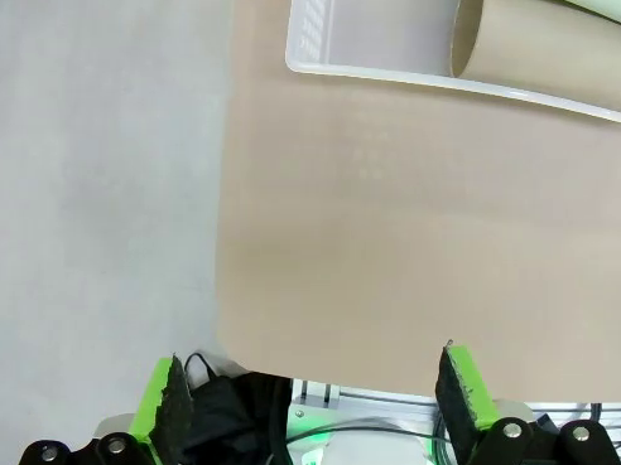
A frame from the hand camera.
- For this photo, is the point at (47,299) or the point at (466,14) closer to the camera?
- the point at (466,14)
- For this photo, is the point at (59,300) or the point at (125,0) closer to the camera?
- the point at (125,0)
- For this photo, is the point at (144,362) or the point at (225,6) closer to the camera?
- the point at (225,6)
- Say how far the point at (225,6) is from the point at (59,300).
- about 115 cm
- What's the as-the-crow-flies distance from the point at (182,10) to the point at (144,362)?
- about 116 cm
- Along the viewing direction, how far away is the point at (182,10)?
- about 121 cm
